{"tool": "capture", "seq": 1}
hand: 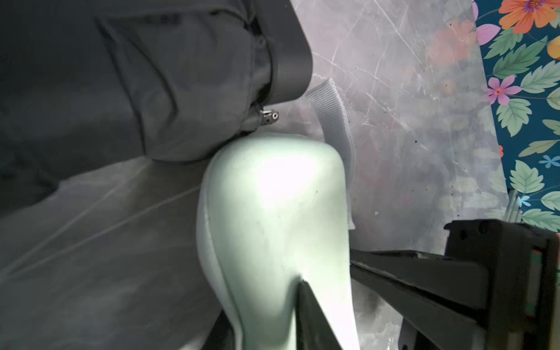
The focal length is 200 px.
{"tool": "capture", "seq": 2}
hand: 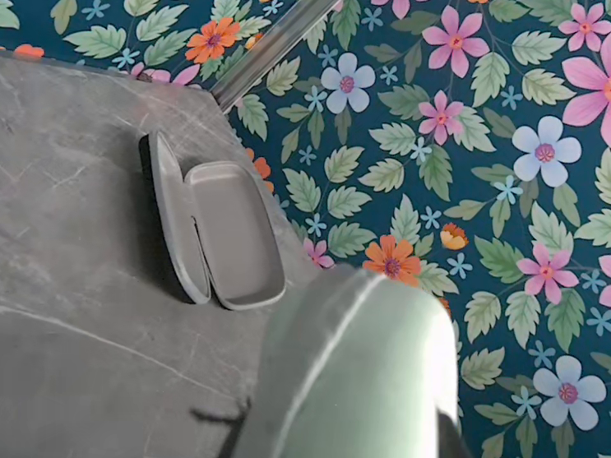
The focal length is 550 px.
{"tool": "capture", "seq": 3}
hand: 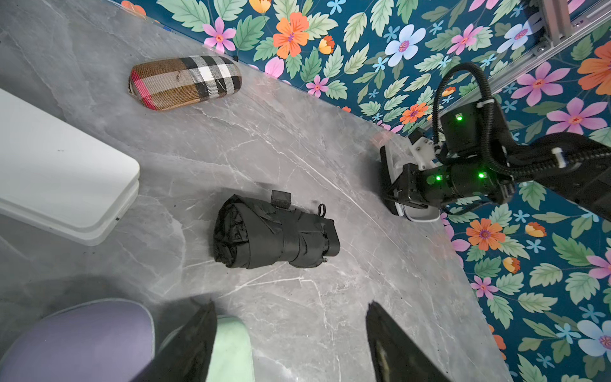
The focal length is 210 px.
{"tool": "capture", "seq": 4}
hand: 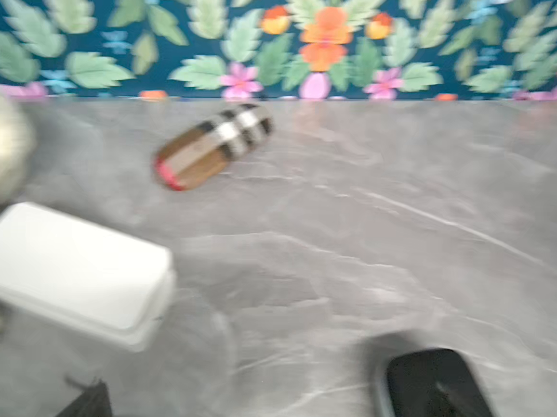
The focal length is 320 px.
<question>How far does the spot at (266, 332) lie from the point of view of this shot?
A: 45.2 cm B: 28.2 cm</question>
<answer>B</answer>
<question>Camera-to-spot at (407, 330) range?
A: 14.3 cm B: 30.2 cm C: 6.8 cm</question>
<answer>B</answer>
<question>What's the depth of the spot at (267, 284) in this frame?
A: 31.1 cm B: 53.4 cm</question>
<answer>A</answer>
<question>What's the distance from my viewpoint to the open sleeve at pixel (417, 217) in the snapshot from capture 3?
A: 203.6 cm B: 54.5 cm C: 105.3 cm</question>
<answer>B</answer>
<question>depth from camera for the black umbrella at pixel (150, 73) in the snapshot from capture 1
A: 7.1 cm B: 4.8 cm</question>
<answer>B</answer>
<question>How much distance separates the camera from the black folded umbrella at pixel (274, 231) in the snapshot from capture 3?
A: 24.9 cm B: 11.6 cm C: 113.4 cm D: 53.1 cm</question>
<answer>A</answer>
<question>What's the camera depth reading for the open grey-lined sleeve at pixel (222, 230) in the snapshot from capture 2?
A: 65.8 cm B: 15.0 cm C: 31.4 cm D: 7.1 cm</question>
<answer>A</answer>
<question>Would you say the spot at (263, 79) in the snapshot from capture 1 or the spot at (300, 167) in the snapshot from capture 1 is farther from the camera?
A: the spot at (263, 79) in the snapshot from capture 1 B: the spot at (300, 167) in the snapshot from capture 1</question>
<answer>B</answer>
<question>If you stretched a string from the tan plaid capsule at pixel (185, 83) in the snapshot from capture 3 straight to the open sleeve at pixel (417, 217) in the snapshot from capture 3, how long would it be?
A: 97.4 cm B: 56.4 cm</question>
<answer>B</answer>
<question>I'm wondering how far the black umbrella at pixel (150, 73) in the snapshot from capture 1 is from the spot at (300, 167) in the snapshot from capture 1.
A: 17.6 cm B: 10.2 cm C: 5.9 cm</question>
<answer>C</answer>
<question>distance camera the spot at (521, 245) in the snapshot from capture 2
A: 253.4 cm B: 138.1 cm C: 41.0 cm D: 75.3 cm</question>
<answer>D</answer>
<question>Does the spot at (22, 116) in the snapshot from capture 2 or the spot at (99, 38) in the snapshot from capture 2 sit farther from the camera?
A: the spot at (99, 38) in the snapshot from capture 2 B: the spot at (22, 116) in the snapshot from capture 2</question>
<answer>A</answer>
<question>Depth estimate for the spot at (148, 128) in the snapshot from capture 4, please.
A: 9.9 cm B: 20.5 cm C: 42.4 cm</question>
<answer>C</answer>
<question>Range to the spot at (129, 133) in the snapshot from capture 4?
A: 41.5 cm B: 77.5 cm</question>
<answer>A</answer>
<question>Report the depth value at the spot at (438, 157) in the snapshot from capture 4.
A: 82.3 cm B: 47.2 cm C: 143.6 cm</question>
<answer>B</answer>
